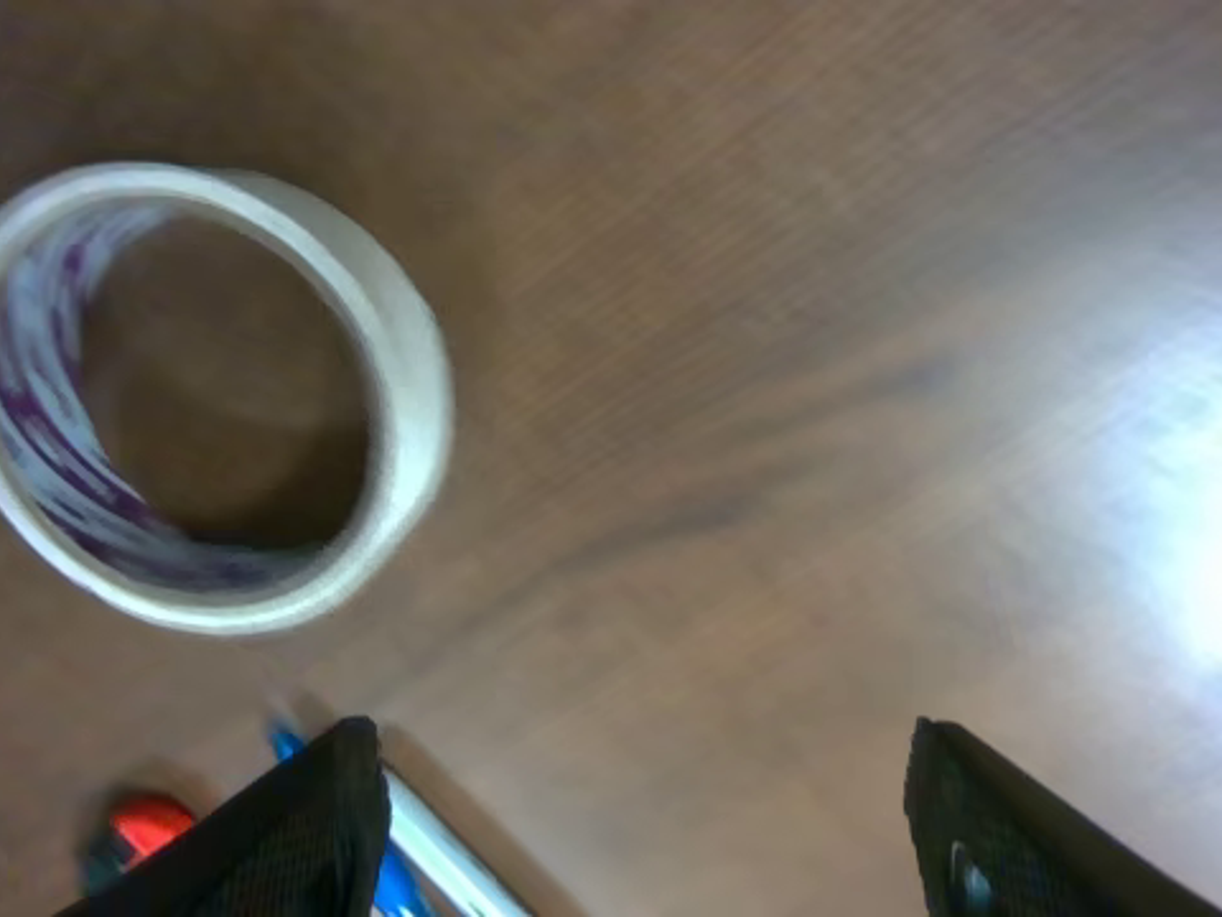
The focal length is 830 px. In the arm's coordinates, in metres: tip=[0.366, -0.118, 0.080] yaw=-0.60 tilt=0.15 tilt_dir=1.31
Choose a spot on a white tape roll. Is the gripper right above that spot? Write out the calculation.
White tape roll: at (187, 584)
Going straight down, the gripper lands at: (675, 498)
Gap right in the picture ≈ -0.102 m
Gap up in the picture ≈ -0.015 m
Picture right, in the arm's axes = (cos(yaw), sin(yaw)) = (cos(-0.60), sin(-0.60)) = (0.825, -0.565)
Picture up, in the arm's axes = (-sin(yaw), cos(yaw)) = (0.565, 0.825)
Move = gap right × picture right + gap up × picture up = -0.102 × (0.825, -0.565) + (-0.015) × (0.565, 0.825) = (-0.093, 0.045) m
Goal = tip + move = (0.366, -0.118) + (-0.093, 0.045) = (0.273, -0.073) m
Distance to move = √((-0.093)² + 0.045²) = 0.103 m
Lined up (within 0.02 m)? 0.103 ≥ 0.02, so no
